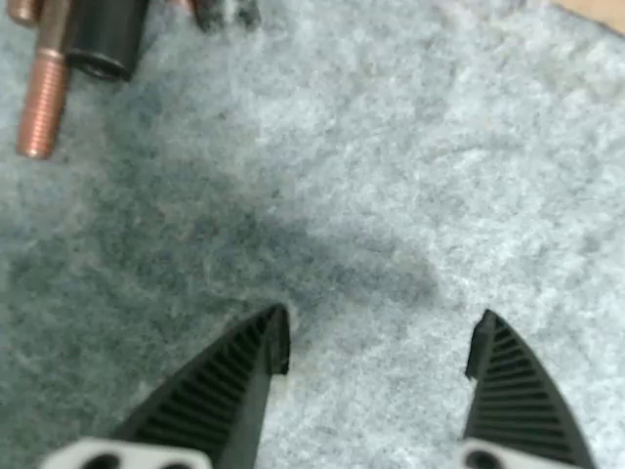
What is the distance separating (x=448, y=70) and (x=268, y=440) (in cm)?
13.1

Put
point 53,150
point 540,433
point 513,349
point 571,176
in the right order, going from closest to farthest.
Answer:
point 540,433, point 513,349, point 53,150, point 571,176

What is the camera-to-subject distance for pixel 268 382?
115 millimetres

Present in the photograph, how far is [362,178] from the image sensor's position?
0.462 ft

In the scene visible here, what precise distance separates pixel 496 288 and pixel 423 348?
0.031 metres

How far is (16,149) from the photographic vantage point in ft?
0.415

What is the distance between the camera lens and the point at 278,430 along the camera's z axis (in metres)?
0.128

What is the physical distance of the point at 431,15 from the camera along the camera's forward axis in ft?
0.496

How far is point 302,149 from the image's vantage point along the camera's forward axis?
0.456ft

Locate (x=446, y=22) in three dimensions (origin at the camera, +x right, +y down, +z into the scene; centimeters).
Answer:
(4.2, -7.3, 15.2)

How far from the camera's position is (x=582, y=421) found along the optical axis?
14.3cm

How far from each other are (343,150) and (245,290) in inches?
2.10

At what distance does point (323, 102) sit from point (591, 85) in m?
0.098

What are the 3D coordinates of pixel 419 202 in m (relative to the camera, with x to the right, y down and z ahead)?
(0.031, -0.010, 0.143)

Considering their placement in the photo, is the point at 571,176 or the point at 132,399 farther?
the point at 571,176

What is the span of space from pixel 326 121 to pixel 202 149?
0.040 meters

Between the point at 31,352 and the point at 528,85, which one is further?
the point at 528,85

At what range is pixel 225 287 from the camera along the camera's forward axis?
13.1 cm

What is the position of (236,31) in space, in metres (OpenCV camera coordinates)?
(-0.028, -0.064, 0.140)

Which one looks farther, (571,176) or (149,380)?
(571,176)

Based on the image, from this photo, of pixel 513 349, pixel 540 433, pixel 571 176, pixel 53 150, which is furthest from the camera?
pixel 571 176

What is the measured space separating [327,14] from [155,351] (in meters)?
0.118

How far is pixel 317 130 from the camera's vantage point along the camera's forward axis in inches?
5.53
